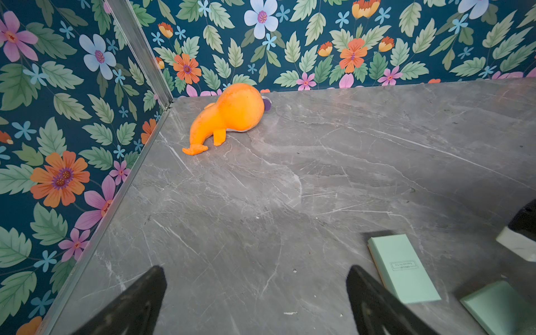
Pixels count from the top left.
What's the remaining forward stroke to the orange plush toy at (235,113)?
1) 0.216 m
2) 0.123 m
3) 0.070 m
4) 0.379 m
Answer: 4
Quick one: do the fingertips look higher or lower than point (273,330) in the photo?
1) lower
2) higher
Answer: 2
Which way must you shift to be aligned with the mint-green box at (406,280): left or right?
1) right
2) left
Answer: 1
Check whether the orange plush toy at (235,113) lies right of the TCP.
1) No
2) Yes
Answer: 1
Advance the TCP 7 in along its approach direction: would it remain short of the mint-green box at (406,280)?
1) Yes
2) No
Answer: 2
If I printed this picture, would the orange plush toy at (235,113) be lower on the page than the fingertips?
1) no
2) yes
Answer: 1
